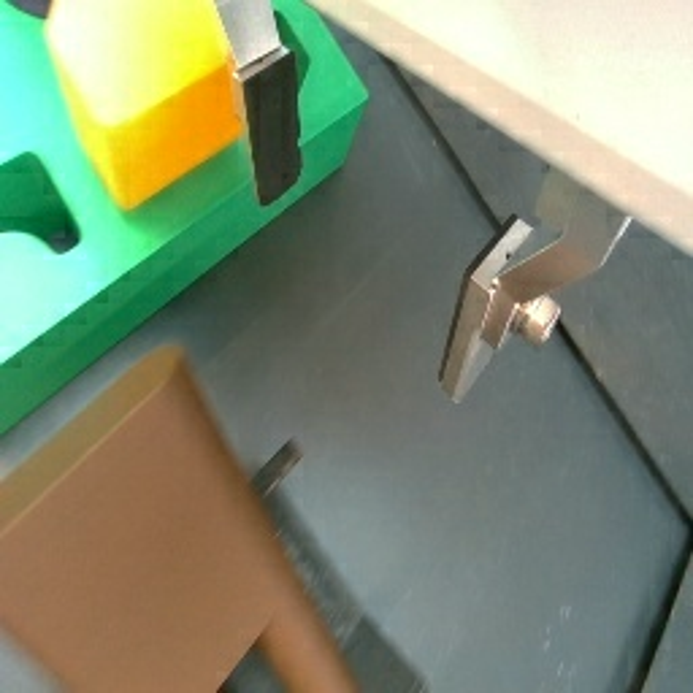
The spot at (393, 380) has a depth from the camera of 25.8 cm.
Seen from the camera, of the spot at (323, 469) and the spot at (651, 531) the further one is the spot at (651, 531).
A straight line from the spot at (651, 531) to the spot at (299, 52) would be 32.9 cm long.
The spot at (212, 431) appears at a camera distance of 12.3 cm.
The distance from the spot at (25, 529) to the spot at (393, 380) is 19.4 cm.
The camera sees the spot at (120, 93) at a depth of 13.9 cm.
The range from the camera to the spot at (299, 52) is 23.6 cm.
